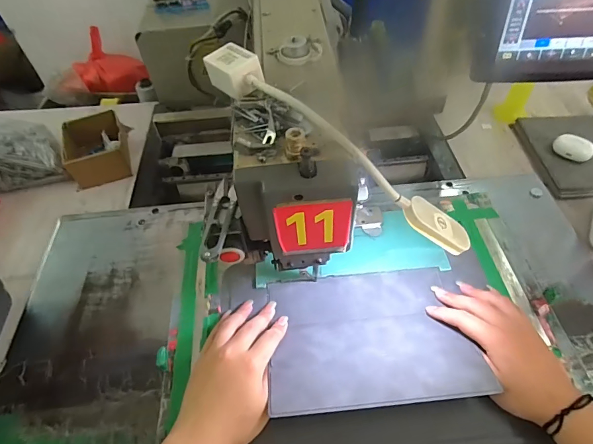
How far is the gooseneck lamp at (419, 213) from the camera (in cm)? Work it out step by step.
Opposite edges: (206, 54), (470, 244)
Actual span ≈ 30.7 cm
Span in pixels = √((470 − 206)² + (244 − 54)²) = 325 px
Focal length ≈ 370 px
Distance = focal length × actual span ÷ span in pixels = 370 × 30.7 ÷ 325 = 35.0 cm
